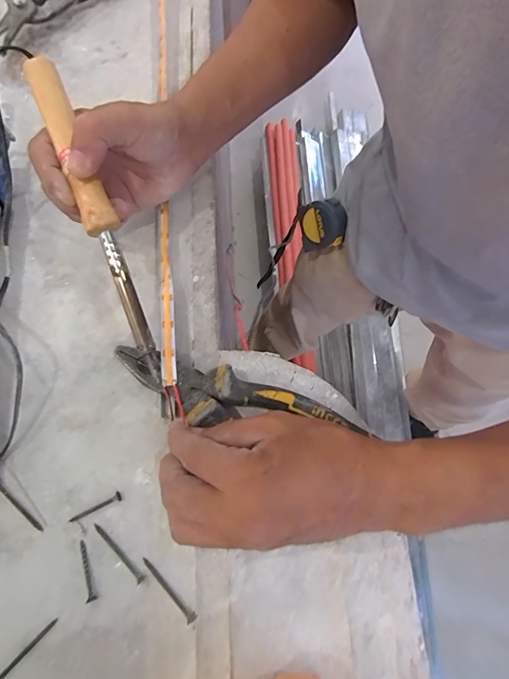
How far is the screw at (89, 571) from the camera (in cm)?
25.0
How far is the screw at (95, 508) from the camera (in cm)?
26.4
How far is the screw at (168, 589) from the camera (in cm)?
24.9
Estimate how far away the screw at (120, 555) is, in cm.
25.5
